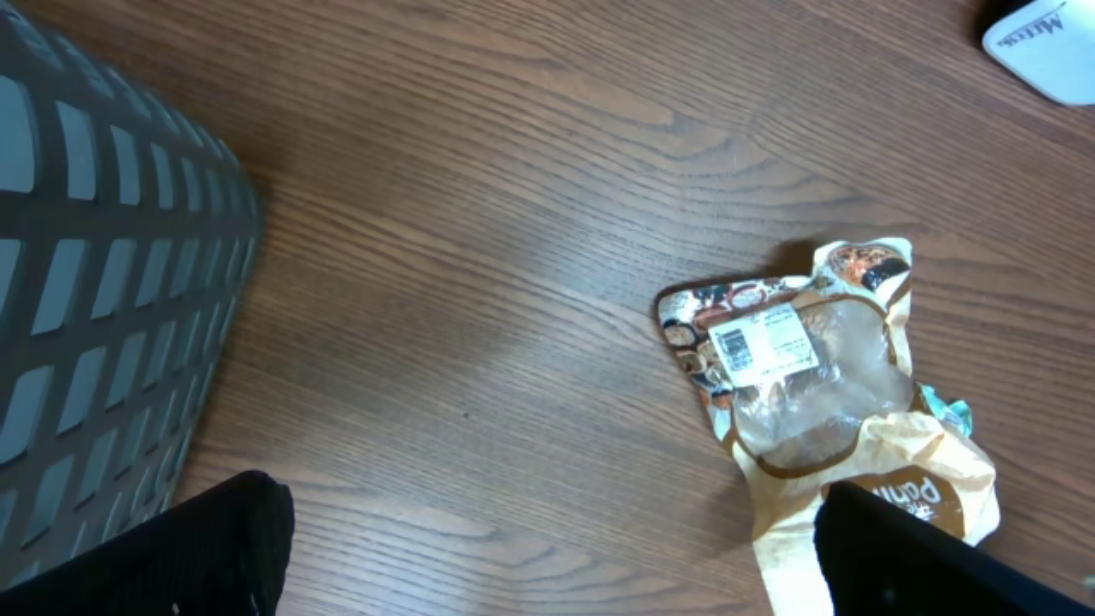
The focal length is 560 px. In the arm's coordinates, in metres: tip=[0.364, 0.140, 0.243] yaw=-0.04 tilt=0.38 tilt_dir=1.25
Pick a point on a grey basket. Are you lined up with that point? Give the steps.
Grey basket: pixel (130, 213)
Where the gripper would land: (503, 325)
Error right in the image ≈ -0.115 m
Error up in the image ≈ 0.053 m
Image right, in the arm's axes = (cos(yaw), sin(yaw)) = (cos(-0.04), sin(-0.04)) = (0.999, -0.040)
Image up, in the arm's axes = (-sin(yaw), cos(yaw)) = (0.040, 0.999)
Move = error right · image right + error up · image up = -0.115 · (0.999, -0.040) + 0.053 · (0.040, 0.999) = (-0.113, 0.058) m
New position = tip + move = (0.364, 0.140) + (-0.113, 0.058) = (0.251, 0.198) m
Distance to move = √((-0.113)² + 0.058²) = 0.127 m
Lined up (within 0.02 m)? 0.127 ≥ 0.02, so no
